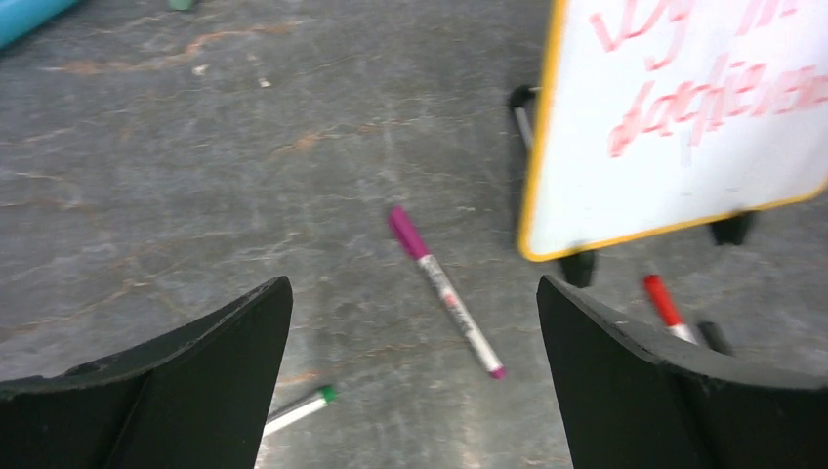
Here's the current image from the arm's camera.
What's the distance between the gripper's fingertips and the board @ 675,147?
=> Distance from the claw tips to the board @ 675,147 is estimated at 23.4 cm.
